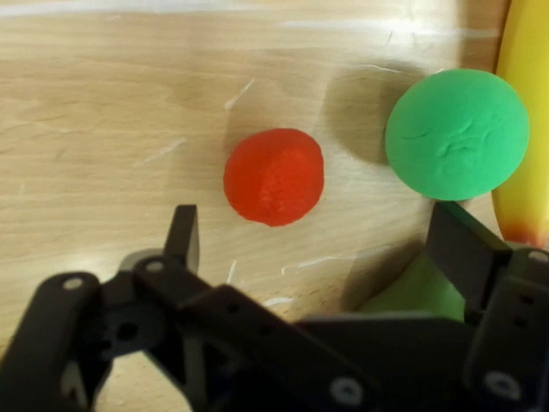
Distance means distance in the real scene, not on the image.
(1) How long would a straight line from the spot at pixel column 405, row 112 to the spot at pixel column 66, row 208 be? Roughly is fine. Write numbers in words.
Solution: Six inches.
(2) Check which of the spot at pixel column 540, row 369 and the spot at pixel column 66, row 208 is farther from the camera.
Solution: The spot at pixel column 66, row 208.
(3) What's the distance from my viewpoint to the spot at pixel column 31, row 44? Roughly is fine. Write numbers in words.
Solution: Six inches.
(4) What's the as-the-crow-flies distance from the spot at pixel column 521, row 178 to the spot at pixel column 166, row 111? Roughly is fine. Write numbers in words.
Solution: Seven inches.
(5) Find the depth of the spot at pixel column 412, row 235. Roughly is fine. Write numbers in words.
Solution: Ten inches.
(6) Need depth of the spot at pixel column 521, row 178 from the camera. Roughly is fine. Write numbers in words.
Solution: Nine inches.
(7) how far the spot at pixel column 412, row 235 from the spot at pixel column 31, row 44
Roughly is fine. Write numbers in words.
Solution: Eight inches.
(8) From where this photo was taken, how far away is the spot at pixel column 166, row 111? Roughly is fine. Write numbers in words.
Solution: Seven inches.
